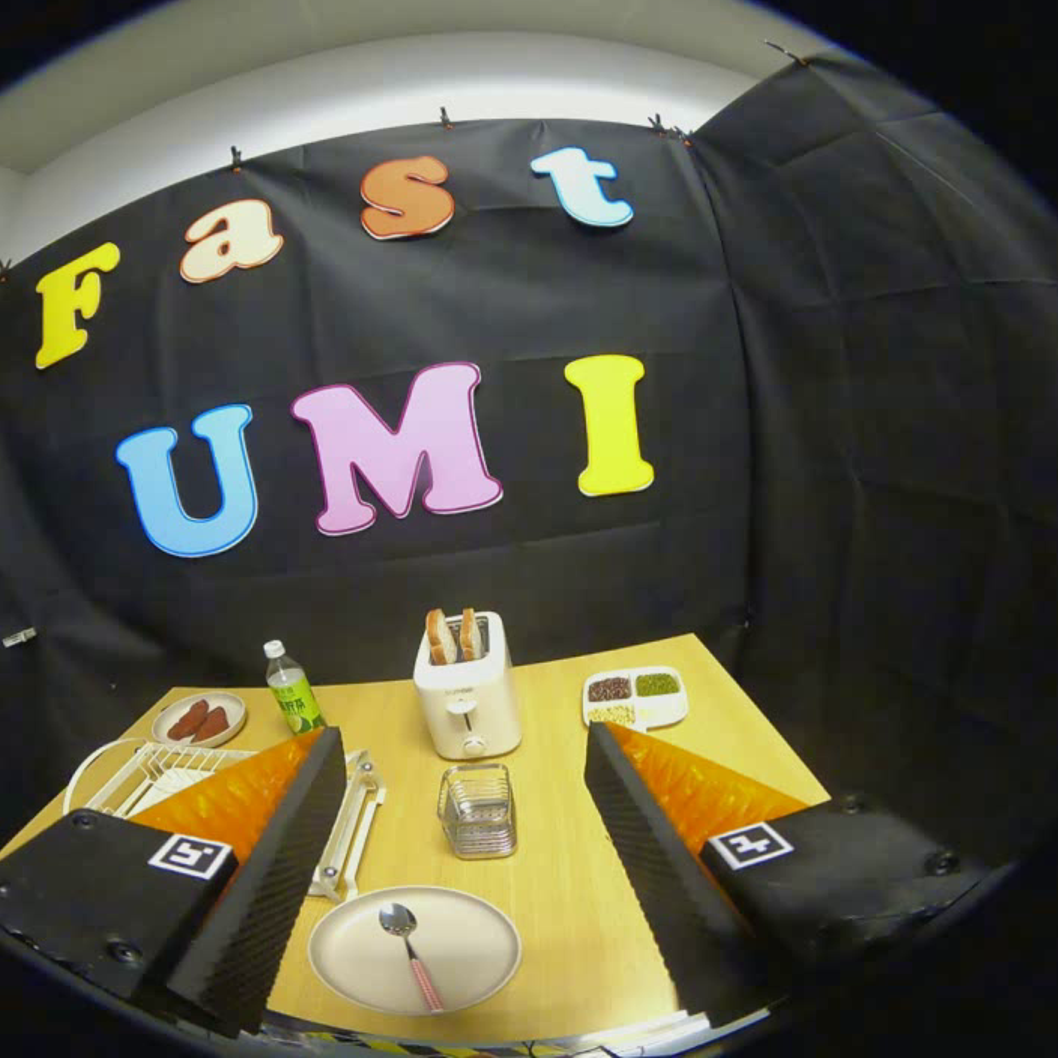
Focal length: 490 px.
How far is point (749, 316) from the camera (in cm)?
85.8
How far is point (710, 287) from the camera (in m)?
0.86
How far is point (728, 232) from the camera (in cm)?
81.2
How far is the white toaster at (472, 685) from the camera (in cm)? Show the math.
True size ≈ 11.7 cm
Edge pixels: (417, 695), (509, 680)
Apparent size = √((509 - 417)² + (695 - 680)²) = 93 px
Depth = focal length × true size / apparent size = 490 × 11.7 / 93 = 61.6 cm
